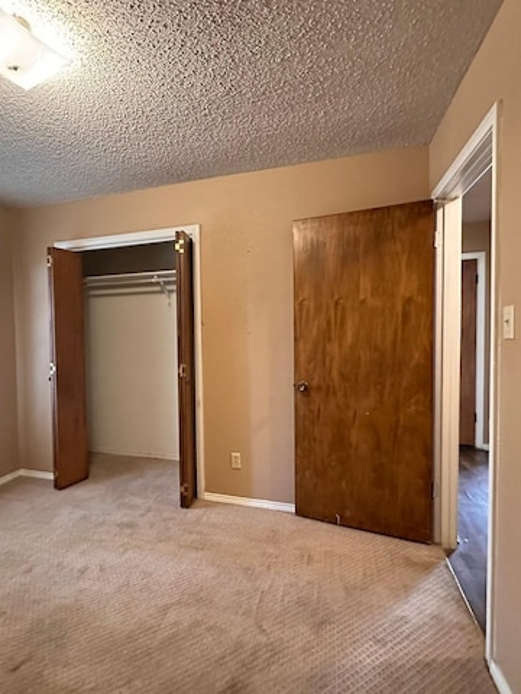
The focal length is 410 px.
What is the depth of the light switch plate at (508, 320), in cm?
138.8
